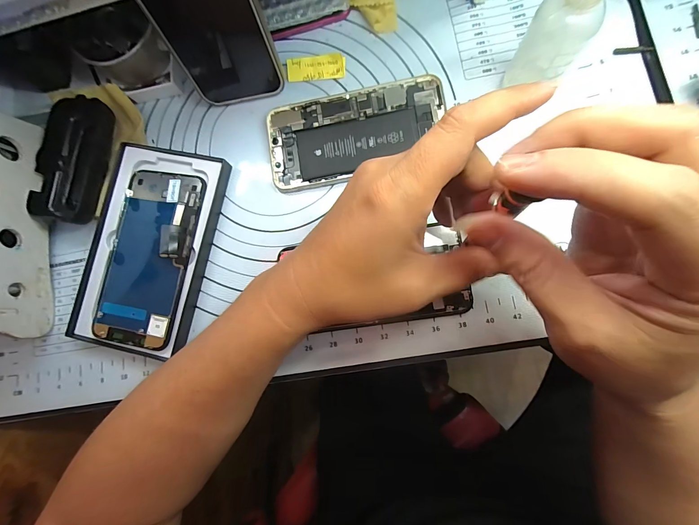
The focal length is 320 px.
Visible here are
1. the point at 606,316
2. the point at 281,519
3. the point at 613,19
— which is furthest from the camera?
the point at 281,519

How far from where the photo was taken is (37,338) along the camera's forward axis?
0.274 meters

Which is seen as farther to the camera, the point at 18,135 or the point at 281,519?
the point at 281,519

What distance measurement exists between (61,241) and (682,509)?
1.600 ft

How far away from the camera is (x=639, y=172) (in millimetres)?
90

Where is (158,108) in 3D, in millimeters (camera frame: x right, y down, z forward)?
(-176, -142, 293)

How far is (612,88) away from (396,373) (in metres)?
0.476

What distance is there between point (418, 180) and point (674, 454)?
194mm

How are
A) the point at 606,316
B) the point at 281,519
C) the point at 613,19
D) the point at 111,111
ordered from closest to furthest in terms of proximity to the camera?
1. the point at 606,316
2. the point at 613,19
3. the point at 111,111
4. the point at 281,519

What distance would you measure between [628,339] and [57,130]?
0.424m

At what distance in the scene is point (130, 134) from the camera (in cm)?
28.8

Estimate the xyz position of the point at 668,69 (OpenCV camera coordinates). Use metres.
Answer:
(0.243, -0.147, 0.242)

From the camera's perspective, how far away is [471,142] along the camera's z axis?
5.30 inches

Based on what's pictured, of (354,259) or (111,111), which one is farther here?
(111,111)

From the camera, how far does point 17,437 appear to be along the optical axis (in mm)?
296

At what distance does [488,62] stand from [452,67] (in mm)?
29

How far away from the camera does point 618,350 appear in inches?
4.84

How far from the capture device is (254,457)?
0.697 metres

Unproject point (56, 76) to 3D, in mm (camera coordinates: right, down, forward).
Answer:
(-275, -175, 298)

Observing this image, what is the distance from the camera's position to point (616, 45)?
24.6 centimetres

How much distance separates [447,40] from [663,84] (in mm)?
165

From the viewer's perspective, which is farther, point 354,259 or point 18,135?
point 18,135

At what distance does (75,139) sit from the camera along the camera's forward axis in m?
0.289
